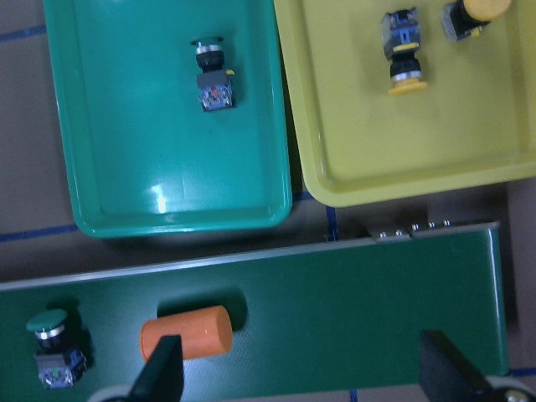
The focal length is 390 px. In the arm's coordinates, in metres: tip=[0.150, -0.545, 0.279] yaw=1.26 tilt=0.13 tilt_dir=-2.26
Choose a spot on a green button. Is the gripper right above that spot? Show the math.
Green button: at (47, 320)
Where the gripper would land: (310, 244)
Offset right in the image ~ -0.268 m
Offset up in the image ~ -0.072 m
Image right, in the arm's axes = (cos(yaw), sin(yaw)) = (cos(1.26), sin(1.26)) = (0.306, 0.952)
Image up, in the arm's axes = (-sin(yaw), cos(yaw)) = (-0.952, 0.306)
Move = offset right * image right + offset up * image up = -0.268 * (0.306, 0.952) + (-0.072) * (-0.952, 0.306) = (-0.013, -0.277) m
New position = tip + move = (0.150, -0.545) + (-0.013, -0.277) = (0.137, -0.822) m
Length of the move = sqrt((-0.013)**2 + (-0.277)**2) = 0.277 m
Lined up (within 0.02 m)? 0.277 >= 0.02, so no
